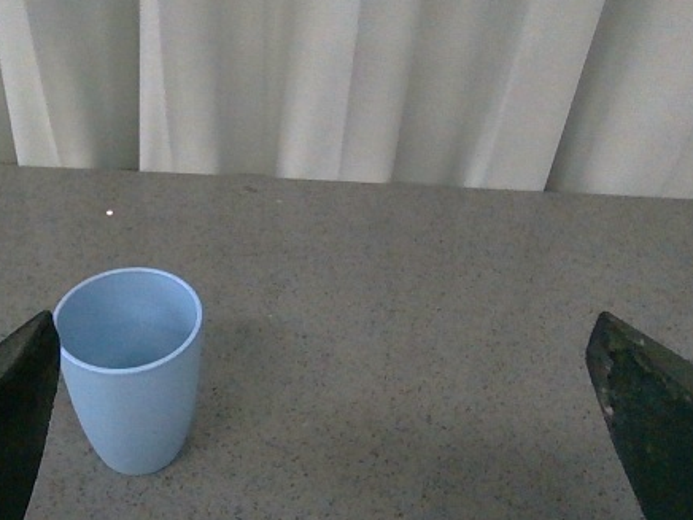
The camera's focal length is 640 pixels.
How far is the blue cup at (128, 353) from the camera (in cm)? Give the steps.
Physical size ≈ 11.7 cm
Edge pixels: (128, 267), (128, 473)
Apparent size = 473 - 267 = 206 px
Depth = focal length * physical size / apparent size = 640 * 11.7 / 206 = 36.3 cm
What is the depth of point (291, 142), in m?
0.661
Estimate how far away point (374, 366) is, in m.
0.453
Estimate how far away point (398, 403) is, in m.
0.425
